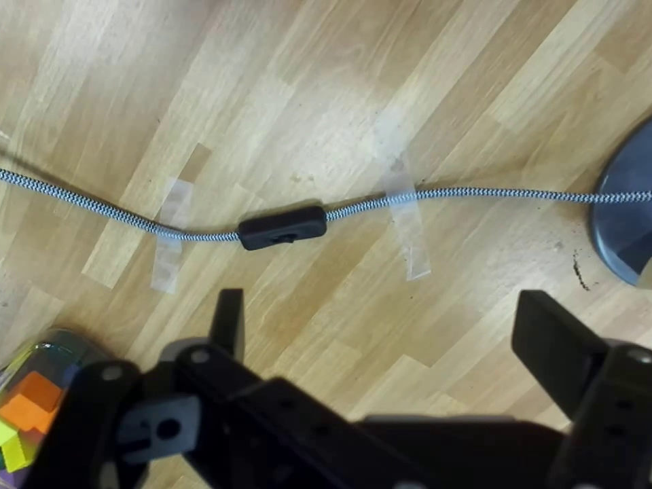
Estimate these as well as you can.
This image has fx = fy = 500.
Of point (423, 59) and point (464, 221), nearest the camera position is point (423, 59).
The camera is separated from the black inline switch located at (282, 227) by 32.2 centimeters.
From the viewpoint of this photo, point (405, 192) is 33.4 centimeters away.
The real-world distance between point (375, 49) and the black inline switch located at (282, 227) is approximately 12.0 centimeters.
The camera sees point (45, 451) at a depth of 8.2 centimeters.
